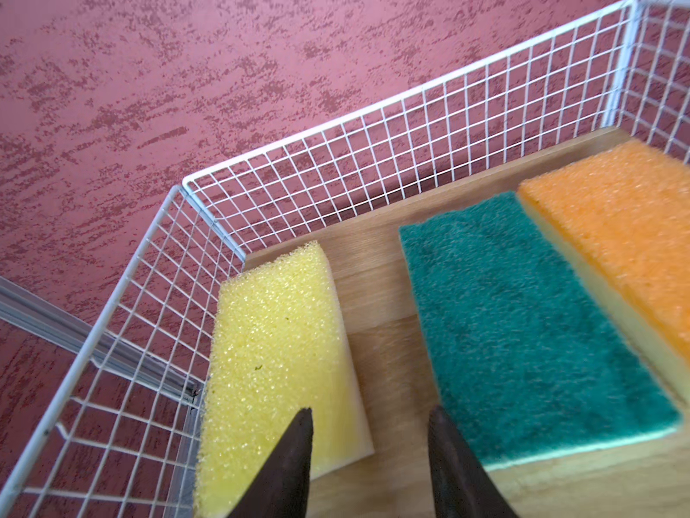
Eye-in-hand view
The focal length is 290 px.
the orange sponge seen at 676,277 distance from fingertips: 12.7 centimetres.
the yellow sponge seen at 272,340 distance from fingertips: 7.0 centimetres.
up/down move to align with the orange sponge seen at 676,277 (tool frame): 3.1 centimetres up.
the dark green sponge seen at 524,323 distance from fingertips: 7.2 centimetres.
